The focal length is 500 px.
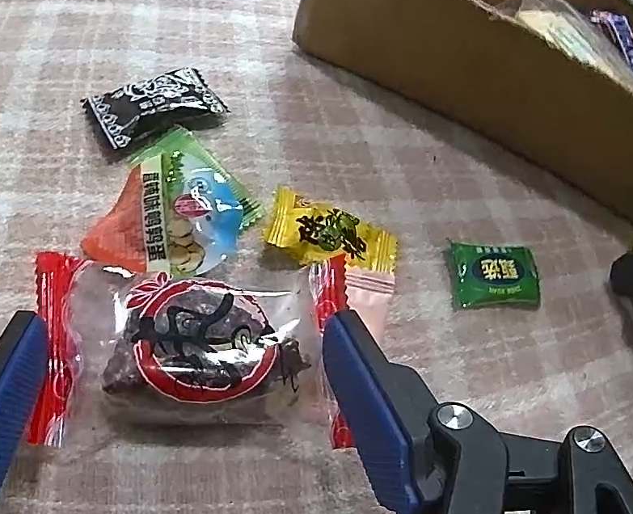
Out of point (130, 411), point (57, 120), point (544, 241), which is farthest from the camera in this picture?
point (544, 241)

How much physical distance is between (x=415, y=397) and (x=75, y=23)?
204 millimetres

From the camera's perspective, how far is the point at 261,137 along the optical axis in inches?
7.13

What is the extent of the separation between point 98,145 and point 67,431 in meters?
0.099

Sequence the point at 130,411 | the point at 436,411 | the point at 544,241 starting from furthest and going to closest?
the point at 544,241
the point at 130,411
the point at 436,411

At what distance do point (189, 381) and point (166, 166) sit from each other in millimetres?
69

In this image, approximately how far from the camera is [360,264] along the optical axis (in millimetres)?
157

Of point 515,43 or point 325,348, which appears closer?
point 325,348

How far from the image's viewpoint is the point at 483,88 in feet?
0.645

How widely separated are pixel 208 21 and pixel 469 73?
0.123m

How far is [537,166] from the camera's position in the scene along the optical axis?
8.88 inches

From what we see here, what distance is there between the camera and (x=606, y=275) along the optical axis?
8.01 inches

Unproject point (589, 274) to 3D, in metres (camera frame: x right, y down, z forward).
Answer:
(0.124, 0.012, 0.200)

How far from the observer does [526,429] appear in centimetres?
15.0

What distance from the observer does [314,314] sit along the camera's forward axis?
0.419 feet

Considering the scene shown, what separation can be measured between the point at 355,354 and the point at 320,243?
0.186 ft

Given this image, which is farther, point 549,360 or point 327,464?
point 549,360

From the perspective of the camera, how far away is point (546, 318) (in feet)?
0.586

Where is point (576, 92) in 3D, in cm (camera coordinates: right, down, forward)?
(11.2, -6.1, 17.9)

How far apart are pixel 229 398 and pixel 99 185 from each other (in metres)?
0.087

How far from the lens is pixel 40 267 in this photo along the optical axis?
0.361ft

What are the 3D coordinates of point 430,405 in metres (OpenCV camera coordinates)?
(0.022, 0.028, 0.090)
